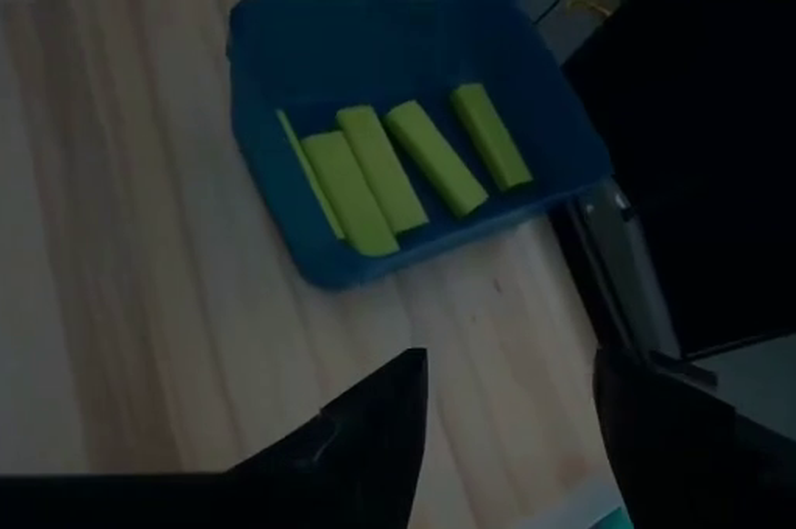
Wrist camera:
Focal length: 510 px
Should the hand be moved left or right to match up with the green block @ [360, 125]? left
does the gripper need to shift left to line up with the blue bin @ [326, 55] yes
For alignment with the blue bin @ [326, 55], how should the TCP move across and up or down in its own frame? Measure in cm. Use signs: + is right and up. -8.0, 7.4
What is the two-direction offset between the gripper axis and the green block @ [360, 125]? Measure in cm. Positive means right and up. -6.8, 3.9
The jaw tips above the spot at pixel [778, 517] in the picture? yes
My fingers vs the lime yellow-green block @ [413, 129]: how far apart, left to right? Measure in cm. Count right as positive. -4.1
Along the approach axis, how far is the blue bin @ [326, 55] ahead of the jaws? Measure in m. 0.180
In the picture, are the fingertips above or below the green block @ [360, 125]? below
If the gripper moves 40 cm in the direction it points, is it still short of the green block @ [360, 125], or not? no
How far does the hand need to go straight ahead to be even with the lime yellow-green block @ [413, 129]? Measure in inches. 8.5
